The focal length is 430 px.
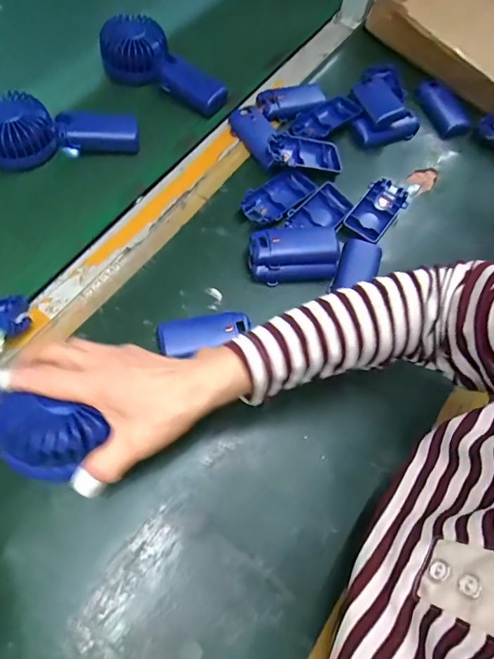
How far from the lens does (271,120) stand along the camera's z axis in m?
0.58

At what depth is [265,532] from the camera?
0.36 metres

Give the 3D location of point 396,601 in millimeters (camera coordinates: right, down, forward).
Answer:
(87, 160, 246)

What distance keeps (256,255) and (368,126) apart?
0.885ft

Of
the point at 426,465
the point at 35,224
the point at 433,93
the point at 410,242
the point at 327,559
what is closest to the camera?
the point at 426,465

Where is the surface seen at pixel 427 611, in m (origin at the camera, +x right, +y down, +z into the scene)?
(0.098, 0.154, 0.229)

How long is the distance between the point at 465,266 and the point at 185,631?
0.36 m

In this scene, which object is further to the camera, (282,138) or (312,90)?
(312,90)

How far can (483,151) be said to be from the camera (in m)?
0.62

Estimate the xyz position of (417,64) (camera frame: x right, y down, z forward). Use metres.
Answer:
(0.273, -0.426, 0.717)

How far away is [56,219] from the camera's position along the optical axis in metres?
0.57

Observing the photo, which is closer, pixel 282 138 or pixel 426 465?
pixel 426 465

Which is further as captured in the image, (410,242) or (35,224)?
(35,224)

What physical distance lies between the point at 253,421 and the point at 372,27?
71.8 centimetres

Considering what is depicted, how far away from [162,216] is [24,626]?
40.2 centimetres

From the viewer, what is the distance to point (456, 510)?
0.26 metres

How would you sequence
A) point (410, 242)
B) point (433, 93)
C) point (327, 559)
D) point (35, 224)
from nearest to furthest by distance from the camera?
point (327, 559) < point (410, 242) < point (35, 224) < point (433, 93)

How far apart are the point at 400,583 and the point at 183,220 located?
404mm

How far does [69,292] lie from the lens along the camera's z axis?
1.421 ft

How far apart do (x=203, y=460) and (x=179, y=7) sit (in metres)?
1.19

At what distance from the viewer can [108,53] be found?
1.900ft

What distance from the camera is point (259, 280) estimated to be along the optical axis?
465 mm

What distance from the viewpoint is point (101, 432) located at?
0.28m
